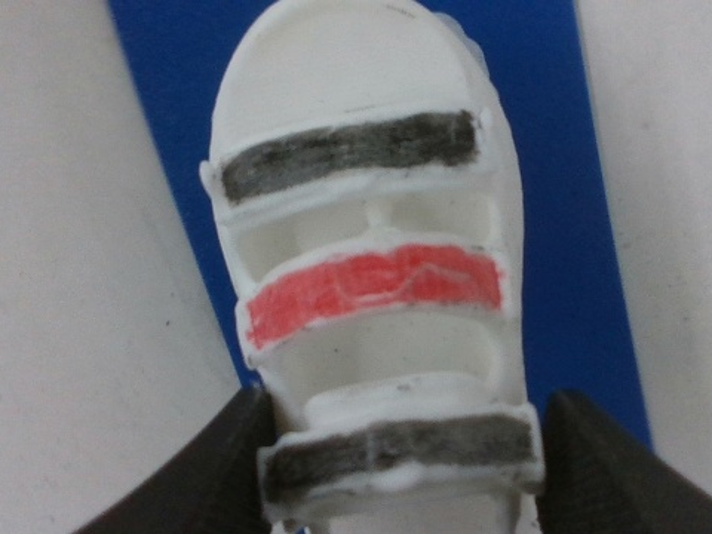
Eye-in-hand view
[request] Tell me the distance from the viewpoint to the spot at pixel (x=582, y=258). I need it in centimeters. Use a full sentence.
[reply] The camera sees the spot at pixel (x=582, y=258) at a depth of 16.3 centimetres.
[request] Could you estimate how far the mat at (x=556, y=223) is from the camera (centimeters)? Use a full sentence.
[reply] The distance between the camera and the mat at (x=556, y=223) comes out to 16.1 centimetres.
[request] Quick sanity check: the spot at pixel (x=46, y=45) more than 30 centimetres out from the camera?
[reply] No.
[request] Need the camera-distance difference: the spot at pixel (x=138, y=147) minus the spot at pixel (x=506, y=297). I need it in centimeters. Use a full sentence.
[reply] The spot at pixel (x=138, y=147) sits deeper in the scene than the spot at pixel (x=506, y=297), by 4.6 centimetres.
[request] Is the spot at pixel (x=111, y=60) at less than 8 centimetres from the camera?
[reply] No.
